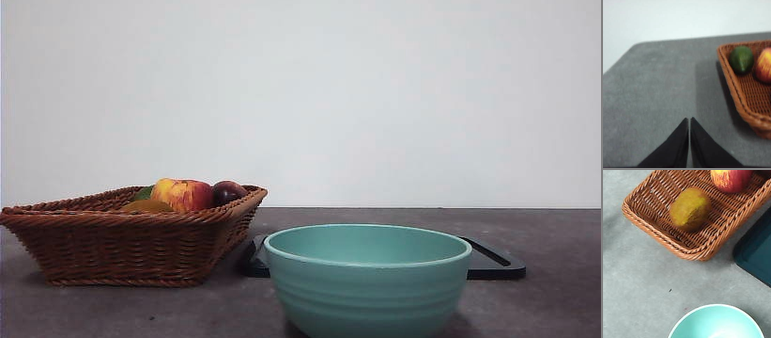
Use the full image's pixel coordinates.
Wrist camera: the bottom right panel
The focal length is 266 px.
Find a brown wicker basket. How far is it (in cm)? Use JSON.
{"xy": [661, 217], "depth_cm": 48.2}
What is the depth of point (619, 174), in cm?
58.1
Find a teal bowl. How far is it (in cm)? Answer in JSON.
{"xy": [743, 329], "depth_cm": 34.8}
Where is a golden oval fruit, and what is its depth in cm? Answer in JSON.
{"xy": [690, 208], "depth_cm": 40.8}
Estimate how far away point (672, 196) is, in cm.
48.8
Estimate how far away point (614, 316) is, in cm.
42.3
